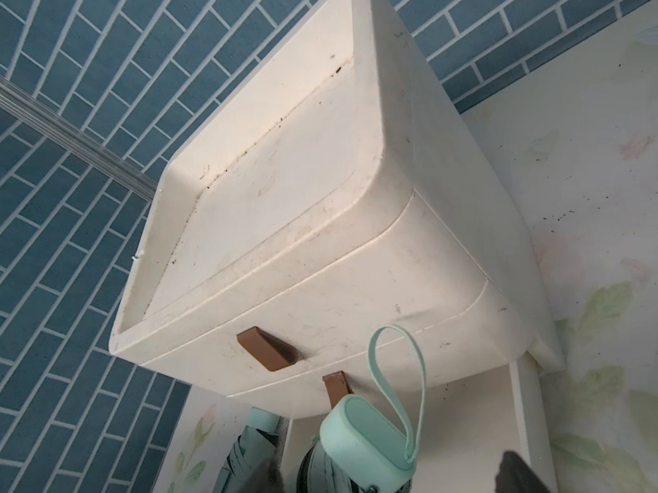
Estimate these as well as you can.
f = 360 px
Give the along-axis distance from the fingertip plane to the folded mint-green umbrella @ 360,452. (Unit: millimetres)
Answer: 67 mm
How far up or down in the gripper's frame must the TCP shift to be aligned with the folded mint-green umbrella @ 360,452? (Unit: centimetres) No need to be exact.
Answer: 8 cm down
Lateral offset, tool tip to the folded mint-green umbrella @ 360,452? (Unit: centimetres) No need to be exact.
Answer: 1 cm left
